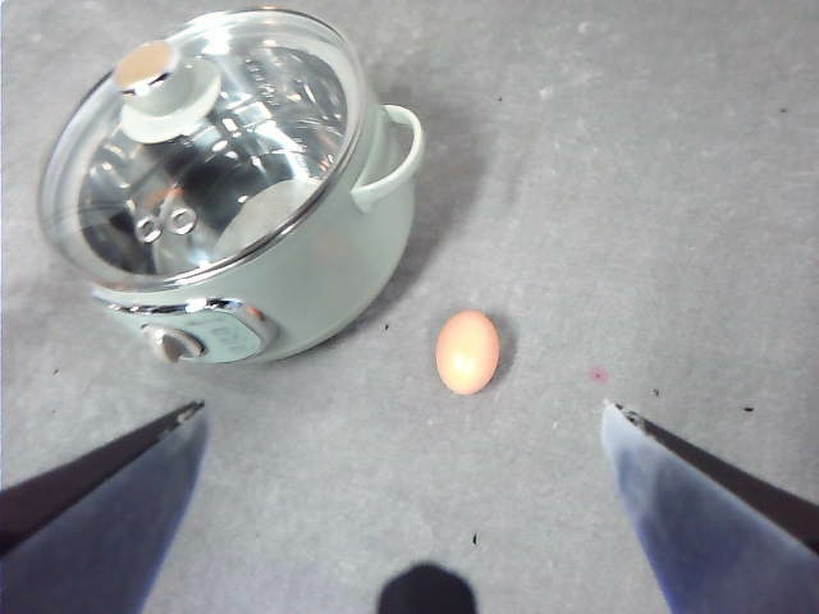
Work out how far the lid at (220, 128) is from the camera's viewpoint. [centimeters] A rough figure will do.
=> approximately 45 cm
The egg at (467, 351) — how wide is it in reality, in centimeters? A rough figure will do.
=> approximately 4 cm
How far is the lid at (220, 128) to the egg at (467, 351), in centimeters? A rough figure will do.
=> approximately 26 cm
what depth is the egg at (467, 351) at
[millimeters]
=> approximately 378 mm
